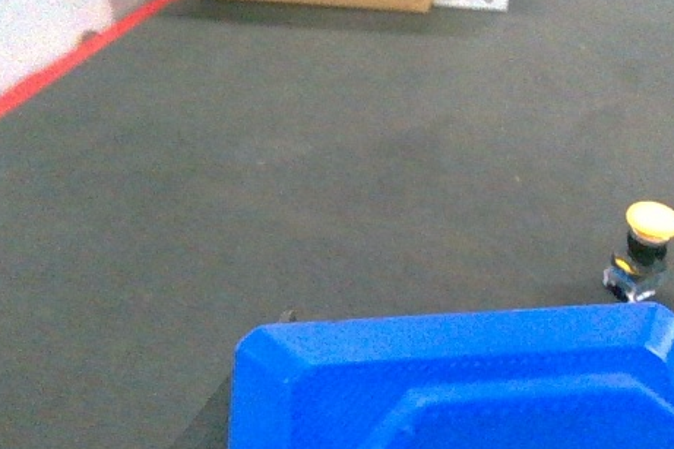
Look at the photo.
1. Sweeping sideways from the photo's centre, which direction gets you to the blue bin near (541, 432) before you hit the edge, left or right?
right
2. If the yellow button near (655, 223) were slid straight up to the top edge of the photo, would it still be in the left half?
no
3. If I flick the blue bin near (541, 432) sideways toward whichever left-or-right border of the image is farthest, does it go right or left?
left
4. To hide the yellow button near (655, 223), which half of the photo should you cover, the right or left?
right
